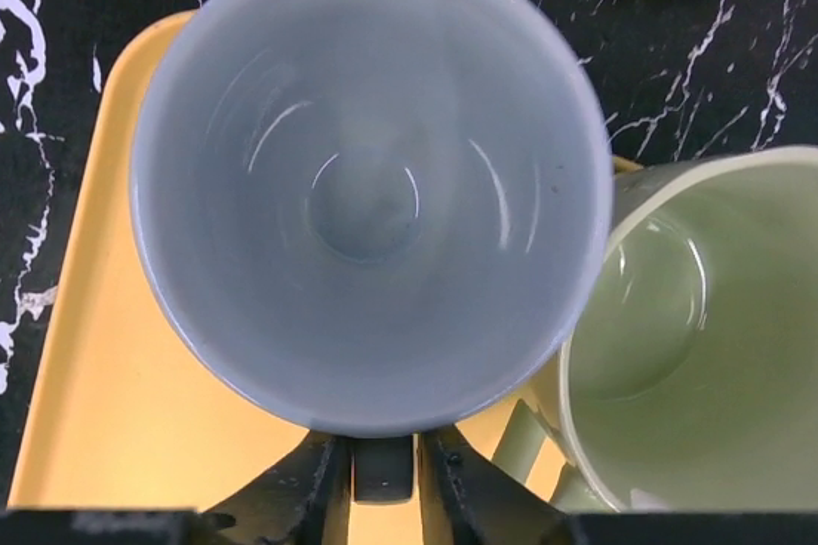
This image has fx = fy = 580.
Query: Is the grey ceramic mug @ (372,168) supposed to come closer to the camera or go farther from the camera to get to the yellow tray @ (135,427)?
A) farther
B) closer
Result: A) farther
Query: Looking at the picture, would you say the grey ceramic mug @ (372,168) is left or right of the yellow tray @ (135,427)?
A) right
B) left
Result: A) right
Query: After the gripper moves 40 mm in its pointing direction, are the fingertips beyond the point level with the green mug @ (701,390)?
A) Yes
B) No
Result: A) Yes
